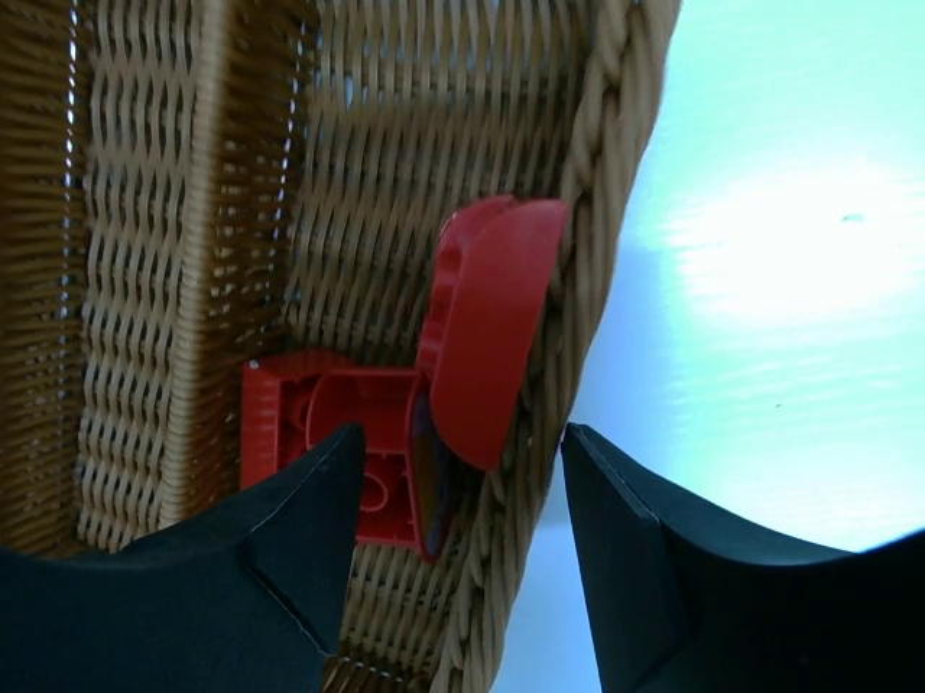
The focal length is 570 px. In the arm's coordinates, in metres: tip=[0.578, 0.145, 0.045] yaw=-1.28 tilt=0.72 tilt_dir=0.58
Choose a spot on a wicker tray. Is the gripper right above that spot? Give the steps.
Wicker tray: at (233, 173)
Where the gripper would land: (462, 435)
Error right in the picture ≈ -0.064 m
Error up in the picture ≈ 0.068 m
Picture right, in the arm's axes = (cos(yaw), sin(yaw)) = (cos(-1.28), sin(-1.28)) = (0.287, -0.958)
Picture up, in the arm's axes = (-sin(yaw), cos(yaw)) = (0.958, 0.287)
Move = error right * picture right + error up * picture up = -0.064 * (0.287, -0.958) + 0.068 * (0.958, 0.287) = (0.047, 0.081) m
New position = tip + move = (0.578, 0.145) + (0.047, 0.081) = (0.625, 0.226) m
Distance to move = sqrt(0.047^2 + 0.081^2) = 0.094 m
Lined up (within 0.02 m)? 0.094 >= 0.02, so no
